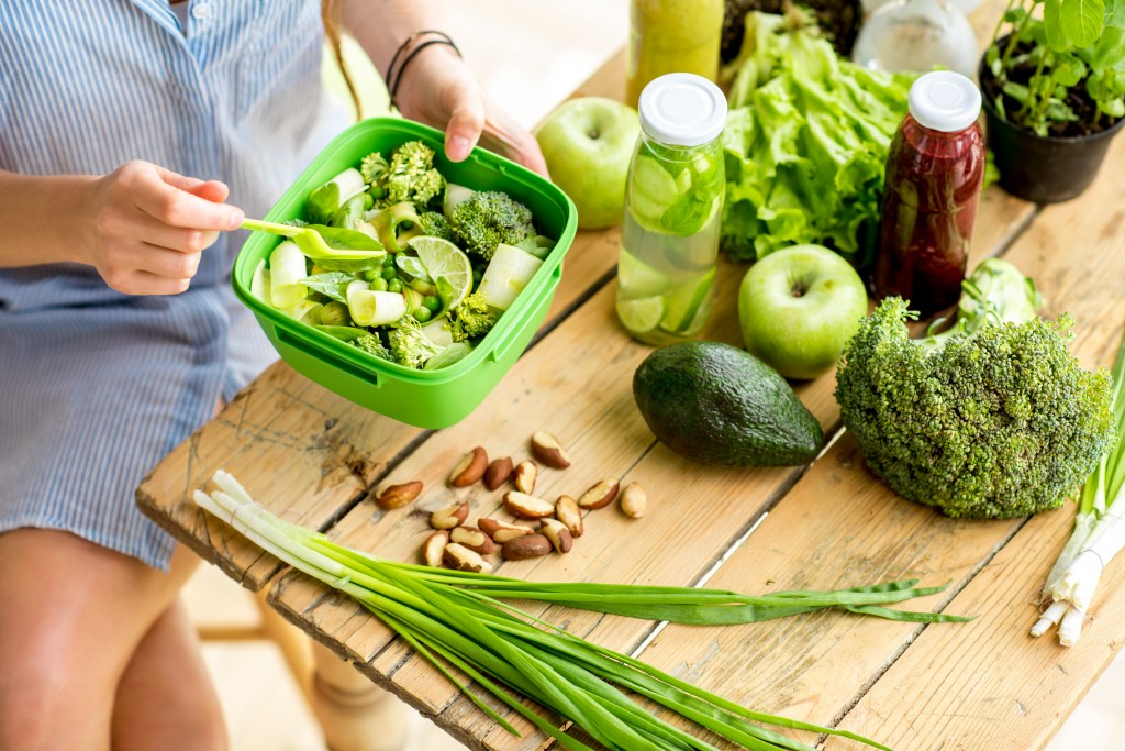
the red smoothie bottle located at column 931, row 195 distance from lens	1011 mm.
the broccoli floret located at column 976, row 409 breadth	161 mm.
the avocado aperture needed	68 mm.
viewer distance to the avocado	977 mm.
